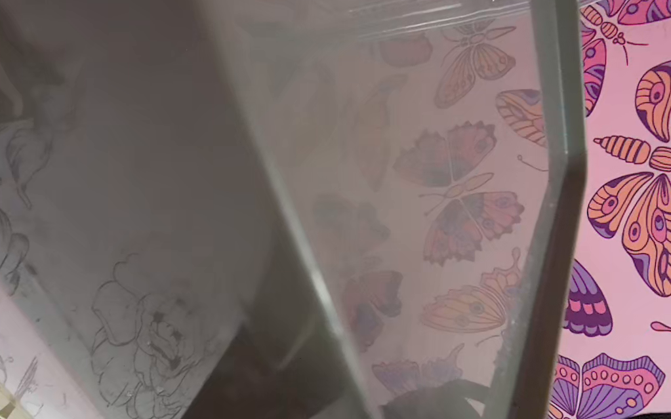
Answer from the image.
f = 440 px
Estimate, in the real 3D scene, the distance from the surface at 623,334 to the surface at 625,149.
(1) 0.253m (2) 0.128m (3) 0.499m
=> 1
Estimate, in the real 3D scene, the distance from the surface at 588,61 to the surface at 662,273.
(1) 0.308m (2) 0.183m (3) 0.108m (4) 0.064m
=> 1
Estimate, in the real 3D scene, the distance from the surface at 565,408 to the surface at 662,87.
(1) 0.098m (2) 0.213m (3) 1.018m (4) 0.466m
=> 4
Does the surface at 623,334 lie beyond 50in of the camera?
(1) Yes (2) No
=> 2
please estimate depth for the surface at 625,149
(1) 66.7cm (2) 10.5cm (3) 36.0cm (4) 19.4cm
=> 1
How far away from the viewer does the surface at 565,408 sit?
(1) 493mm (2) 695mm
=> 2
